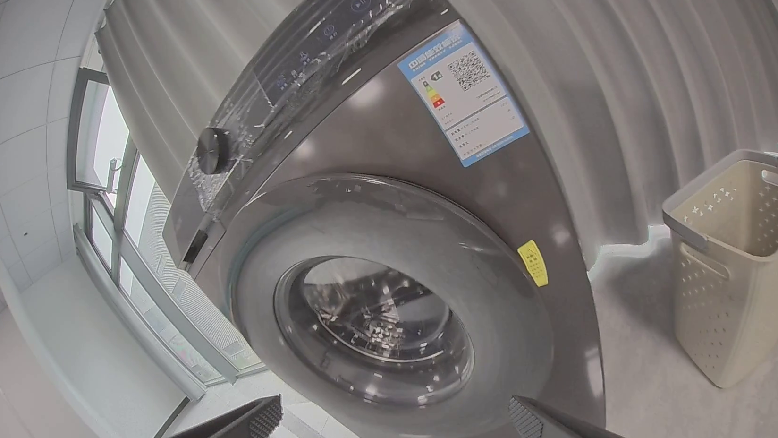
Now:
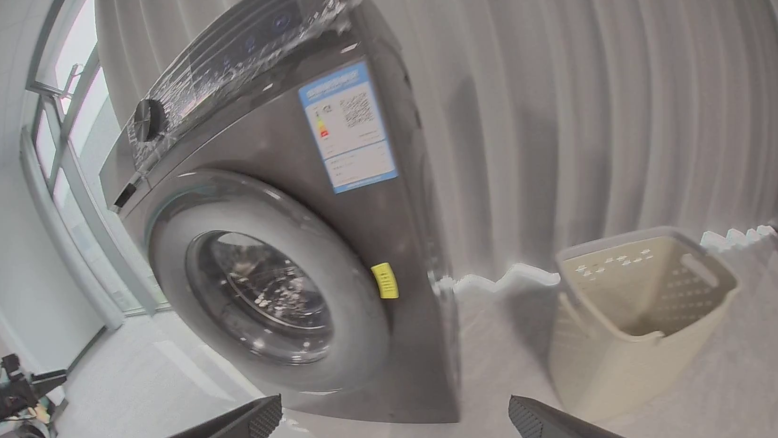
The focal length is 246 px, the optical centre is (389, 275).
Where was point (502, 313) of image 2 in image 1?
[609, 299]
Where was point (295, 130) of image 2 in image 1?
[402, 107]
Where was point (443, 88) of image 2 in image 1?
hidden
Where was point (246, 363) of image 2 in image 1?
[361, 415]
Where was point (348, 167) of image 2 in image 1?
[473, 134]
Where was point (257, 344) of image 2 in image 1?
[369, 391]
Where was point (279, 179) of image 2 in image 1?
[390, 168]
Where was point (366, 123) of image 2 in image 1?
[483, 81]
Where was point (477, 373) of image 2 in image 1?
[605, 371]
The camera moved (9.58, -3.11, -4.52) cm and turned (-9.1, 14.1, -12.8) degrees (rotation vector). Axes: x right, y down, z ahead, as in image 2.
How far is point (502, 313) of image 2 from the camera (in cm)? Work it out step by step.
Same point in image 1: (609, 299)
Lens distortion: too large to triangulate
Depth ≈ 80.4 cm
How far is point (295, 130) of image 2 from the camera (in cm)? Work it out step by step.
Same point in image 1: (402, 107)
Lens distortion: too large to triangulate
Depth ≈ 21.1 cm
